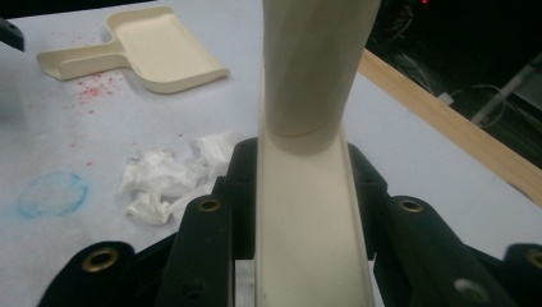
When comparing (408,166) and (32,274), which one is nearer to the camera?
(32,274)

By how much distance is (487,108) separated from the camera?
1.329m

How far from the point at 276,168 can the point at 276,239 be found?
2.2 cm

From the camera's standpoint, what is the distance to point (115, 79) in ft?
1.050

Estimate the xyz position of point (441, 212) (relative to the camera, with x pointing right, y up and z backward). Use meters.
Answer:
(0.168, -0.059, -0.271)

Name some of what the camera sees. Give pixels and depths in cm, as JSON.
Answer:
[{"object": "cream brush", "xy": [307, 211], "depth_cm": 7.7}]

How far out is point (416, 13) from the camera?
1.619 m

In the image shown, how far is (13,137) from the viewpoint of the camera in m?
0.254

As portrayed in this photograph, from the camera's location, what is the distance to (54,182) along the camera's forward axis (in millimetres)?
233

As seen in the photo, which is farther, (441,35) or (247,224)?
(441,35)

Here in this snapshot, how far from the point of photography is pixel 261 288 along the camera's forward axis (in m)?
0.065

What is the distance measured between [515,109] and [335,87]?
167.3 centimetres

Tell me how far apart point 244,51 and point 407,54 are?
1687 millimetres

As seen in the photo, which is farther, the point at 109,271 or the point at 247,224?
the point at 247,224

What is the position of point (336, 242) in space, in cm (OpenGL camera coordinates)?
(1.7, -2.3, -7.2)

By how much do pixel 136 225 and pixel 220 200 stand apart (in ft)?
0.591

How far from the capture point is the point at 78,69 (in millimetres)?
308

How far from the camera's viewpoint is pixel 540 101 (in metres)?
1.221
